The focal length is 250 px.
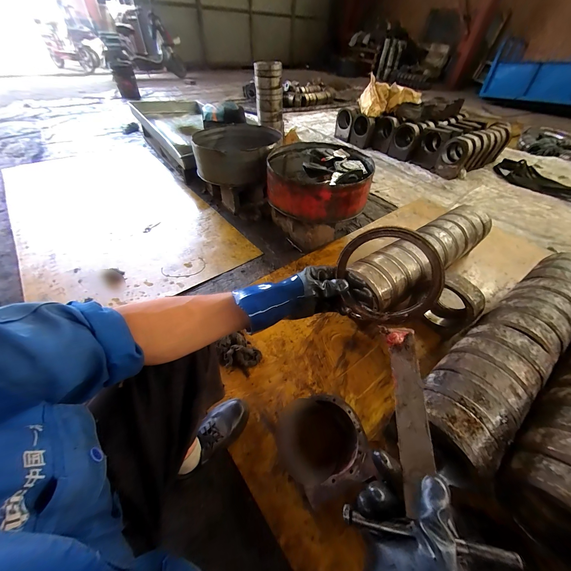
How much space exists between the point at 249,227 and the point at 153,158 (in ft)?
3.467

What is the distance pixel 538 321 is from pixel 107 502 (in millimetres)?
1143

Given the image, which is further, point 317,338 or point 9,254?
point 9,254

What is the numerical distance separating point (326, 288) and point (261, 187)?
121.8 centimetres

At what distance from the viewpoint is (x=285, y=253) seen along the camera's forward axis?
1.350 m

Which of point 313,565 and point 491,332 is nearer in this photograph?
point 313,565

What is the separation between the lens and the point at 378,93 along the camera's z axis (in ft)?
7.145

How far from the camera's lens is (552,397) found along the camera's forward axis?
0.716 metres

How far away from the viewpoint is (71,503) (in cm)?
22.8

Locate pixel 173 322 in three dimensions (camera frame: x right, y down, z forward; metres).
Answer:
(-0.170, 0.055, 0.371)

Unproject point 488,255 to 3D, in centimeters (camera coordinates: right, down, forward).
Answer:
(113.6, -16.8, 137.0)

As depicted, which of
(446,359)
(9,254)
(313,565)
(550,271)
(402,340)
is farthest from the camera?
(9,254)

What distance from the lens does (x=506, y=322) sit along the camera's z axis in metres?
0.791

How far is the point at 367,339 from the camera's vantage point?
99.8cm

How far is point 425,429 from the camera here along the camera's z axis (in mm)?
295

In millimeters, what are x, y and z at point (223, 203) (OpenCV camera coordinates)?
(-386, -515, 1534)

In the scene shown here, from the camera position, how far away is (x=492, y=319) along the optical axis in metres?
0.833

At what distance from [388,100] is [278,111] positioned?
116.1 cm

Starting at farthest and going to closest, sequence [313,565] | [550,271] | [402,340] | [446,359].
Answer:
1. [550,271]
2. [446,359]
3. [313,565]
4. [402,340]

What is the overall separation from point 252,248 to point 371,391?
2.901 ft

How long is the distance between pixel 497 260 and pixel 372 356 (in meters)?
1.010

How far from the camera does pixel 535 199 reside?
5.982 feet

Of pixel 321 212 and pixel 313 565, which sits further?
pixel 321 212
